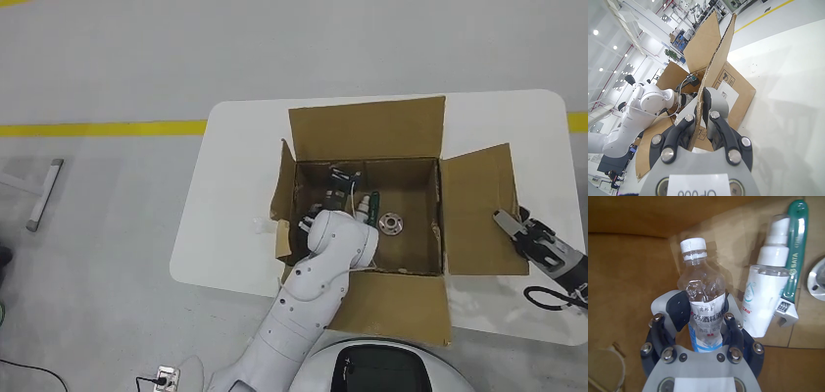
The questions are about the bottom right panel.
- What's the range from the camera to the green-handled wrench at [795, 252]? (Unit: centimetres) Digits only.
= 8.3
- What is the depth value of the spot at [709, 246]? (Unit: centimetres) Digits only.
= 12.8
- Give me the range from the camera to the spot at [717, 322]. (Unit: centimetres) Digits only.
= 12.0
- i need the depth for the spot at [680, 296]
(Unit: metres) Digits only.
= 0.104
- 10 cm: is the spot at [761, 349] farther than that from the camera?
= no
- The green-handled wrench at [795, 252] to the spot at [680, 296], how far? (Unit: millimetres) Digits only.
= 132
